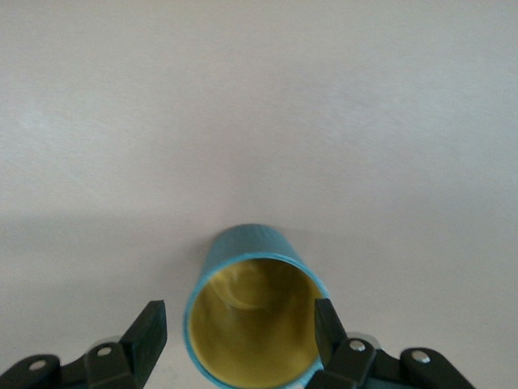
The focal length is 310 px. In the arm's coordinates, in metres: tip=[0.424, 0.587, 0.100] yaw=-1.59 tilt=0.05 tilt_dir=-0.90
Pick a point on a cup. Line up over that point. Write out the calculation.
Cup: pixel (248, 318)
Where the gripper would land: (242, 258)
Error right in the image ≈ 0.005 m
Error up in the image ≈ -0.045 m
Image right, in the arm's axes = (cos(yaw), sin(yaw)) = (cos(-1.59), sin(-1.59)) = (-0.019, -1.000)
Image up, in the arm's axes = (-sin(yaw), cos(yaw)) = (1.000, -0.019)
Move = error right × image right + error up × image up = 0.005 × (-0.019, -1.000) + (-0.045) × (1.000, -0.019) = (-0.045, -0.004) m
Target = tip + move = (0.424, 0.587) + (-0.045, -0.004) = (0.379, 0.583) m
Distance to move = √((-0.045)² + (-0.004)²) = 0.045 m
Lined up to begin with (within 0.02 m)? 0.045 ≥ 0.02, so no
